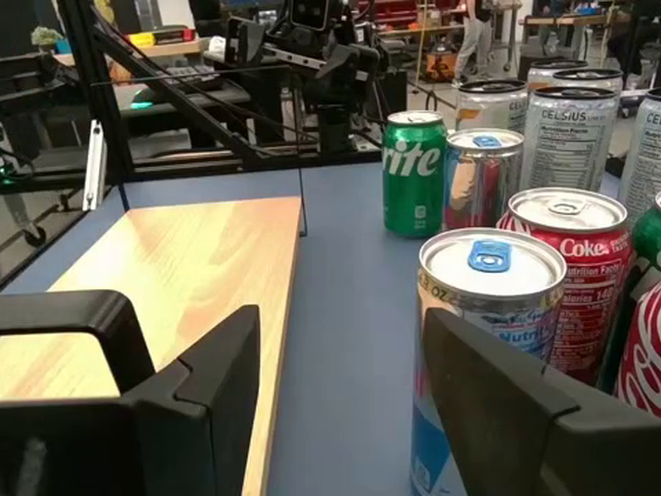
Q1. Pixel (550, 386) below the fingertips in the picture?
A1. Yes

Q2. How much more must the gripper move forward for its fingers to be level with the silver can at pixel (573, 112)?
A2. About 22.9cm

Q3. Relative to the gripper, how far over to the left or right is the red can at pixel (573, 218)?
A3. Right by 11.2cm

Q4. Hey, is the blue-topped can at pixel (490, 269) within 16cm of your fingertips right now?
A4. Yes

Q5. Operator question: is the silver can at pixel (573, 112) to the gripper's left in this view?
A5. No

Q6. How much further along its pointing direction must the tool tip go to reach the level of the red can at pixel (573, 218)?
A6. About 10.7cm

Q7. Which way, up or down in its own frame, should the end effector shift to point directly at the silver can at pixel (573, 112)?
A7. Up

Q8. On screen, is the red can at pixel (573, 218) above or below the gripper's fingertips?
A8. Above

